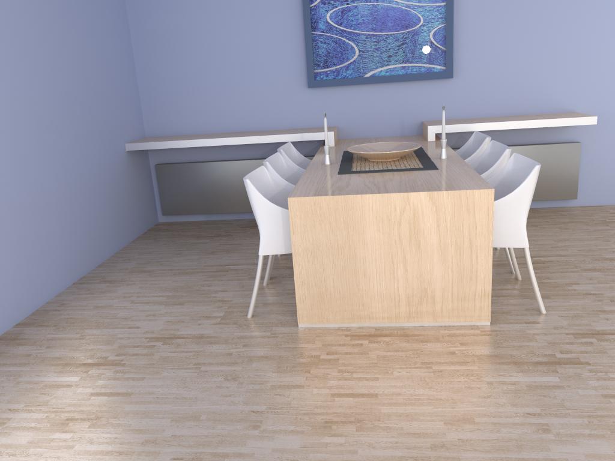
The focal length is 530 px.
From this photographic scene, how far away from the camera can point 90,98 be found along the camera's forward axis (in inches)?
162

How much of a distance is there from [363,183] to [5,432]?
2004mm

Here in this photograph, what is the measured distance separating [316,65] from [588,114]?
7.80 feet

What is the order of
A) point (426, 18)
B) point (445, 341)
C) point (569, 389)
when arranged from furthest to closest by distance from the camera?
1. point (426, 18)
2. point (445, 341)
3. point (569, 389)

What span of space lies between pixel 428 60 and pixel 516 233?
2314mm

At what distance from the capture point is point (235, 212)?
5110 mm

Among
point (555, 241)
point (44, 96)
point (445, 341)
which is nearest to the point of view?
point (445, 341)

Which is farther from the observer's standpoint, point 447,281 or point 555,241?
point 555,241

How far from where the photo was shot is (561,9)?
14.4 ft

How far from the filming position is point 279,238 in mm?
2902

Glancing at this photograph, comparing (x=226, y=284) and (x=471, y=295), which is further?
(x=226, y=284)

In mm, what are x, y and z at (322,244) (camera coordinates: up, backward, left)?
(-72, -2723, -75)

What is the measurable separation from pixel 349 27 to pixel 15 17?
8.30 feet

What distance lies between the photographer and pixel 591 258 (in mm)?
3552

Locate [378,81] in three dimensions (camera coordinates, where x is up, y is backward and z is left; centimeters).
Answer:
(130, -463, -61)

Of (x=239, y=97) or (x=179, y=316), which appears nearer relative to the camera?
(x=179, y=316)

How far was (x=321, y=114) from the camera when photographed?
15.9ft

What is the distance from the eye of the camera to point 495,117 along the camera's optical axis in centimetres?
463

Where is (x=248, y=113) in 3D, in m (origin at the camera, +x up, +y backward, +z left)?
(1.08, -4.91, 0.55)

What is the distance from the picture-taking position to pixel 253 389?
233 cm

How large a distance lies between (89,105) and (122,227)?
3.43ft

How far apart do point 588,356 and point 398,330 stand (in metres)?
0.88

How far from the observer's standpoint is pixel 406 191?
2.62 metres
